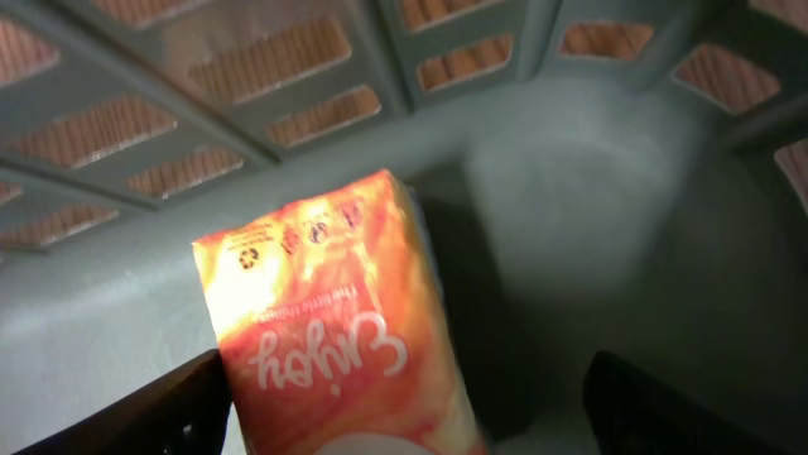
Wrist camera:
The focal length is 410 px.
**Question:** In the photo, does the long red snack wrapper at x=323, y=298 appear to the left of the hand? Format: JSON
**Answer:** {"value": true}

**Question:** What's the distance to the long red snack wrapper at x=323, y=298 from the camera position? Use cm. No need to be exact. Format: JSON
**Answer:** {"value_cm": 8}

